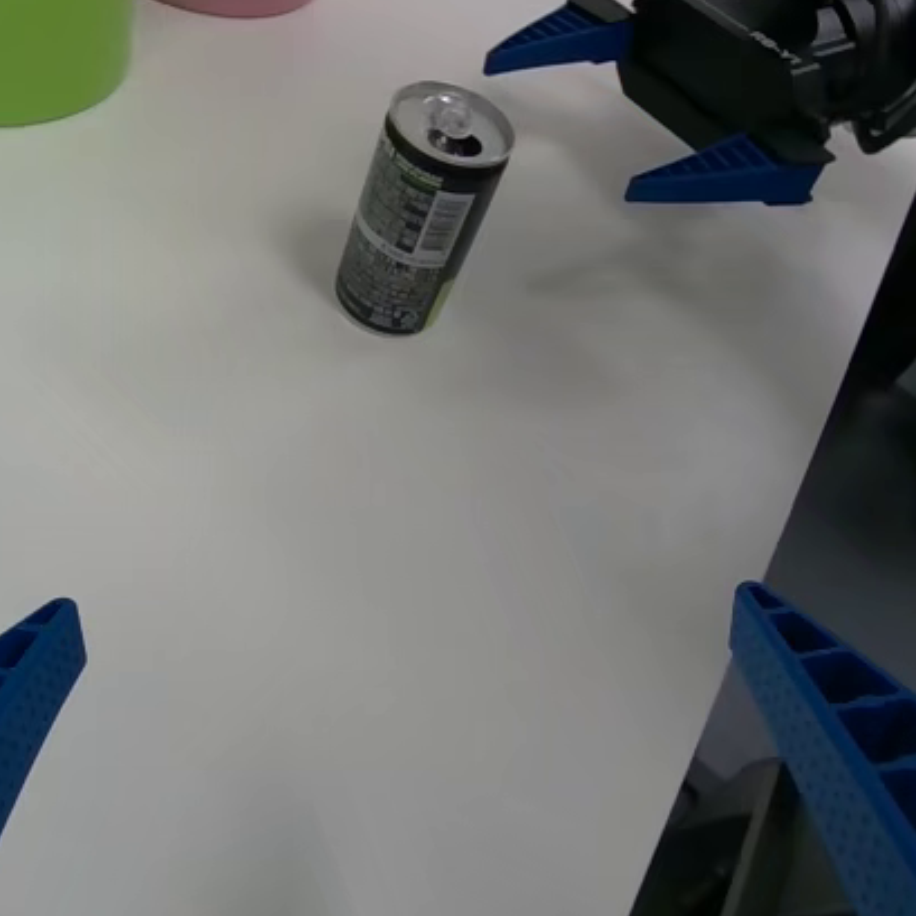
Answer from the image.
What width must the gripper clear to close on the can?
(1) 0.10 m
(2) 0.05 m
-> (2) 0.05 m
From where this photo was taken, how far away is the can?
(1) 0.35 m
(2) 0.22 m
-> (1) 0.35 m
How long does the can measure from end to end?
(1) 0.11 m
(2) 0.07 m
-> (1) 0.11 m
